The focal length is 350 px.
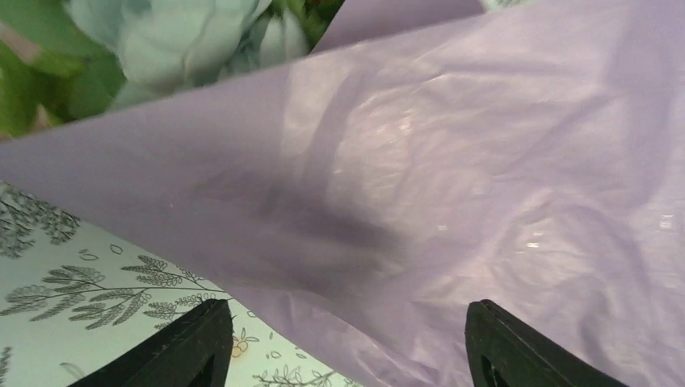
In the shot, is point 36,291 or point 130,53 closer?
point 130,53

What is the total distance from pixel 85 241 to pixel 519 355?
0.168m

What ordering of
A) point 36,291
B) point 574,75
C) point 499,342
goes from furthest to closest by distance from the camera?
1. point 574,75
2. point 36,291
3. point 499,342

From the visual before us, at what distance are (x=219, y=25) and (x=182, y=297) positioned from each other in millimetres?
121

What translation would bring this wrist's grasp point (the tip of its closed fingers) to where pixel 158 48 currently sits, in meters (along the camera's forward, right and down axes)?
(0.006, -0.056, -0.077)

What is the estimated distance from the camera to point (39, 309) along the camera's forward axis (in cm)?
13.8

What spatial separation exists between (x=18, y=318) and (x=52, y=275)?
0.018 m

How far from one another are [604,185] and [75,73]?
24.7 centimetres

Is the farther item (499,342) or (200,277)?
(200,277)

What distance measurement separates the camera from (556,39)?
16.2 centimetres

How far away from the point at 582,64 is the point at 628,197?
77 millimetres

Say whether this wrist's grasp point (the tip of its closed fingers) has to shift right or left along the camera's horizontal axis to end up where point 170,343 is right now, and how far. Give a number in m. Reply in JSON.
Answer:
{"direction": "left", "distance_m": 0.036}

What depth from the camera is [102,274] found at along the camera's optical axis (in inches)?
5.91

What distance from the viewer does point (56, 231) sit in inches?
5.76

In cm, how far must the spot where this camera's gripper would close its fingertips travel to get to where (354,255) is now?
6.4

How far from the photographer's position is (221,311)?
89 mm

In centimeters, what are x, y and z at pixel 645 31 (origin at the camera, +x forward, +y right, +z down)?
(17.1, 14.9, -8.0)

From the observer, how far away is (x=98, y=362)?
0.143 metres

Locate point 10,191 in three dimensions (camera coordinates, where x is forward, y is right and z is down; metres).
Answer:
(0.142, -0.137, 0.000)

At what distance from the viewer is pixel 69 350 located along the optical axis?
0.457ft

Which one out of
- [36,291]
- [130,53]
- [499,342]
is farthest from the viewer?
[36,291]

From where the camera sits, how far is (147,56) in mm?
102

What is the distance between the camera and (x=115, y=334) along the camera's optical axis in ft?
0.484

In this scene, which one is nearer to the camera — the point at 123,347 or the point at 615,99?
the point at 123,347

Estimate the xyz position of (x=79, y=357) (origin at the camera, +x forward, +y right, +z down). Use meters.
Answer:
(0.140, -0.107, 0.067)

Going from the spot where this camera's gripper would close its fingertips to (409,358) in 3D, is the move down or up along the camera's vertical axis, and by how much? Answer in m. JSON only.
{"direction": "down", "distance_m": 0.045}

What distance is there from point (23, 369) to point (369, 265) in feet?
0.463
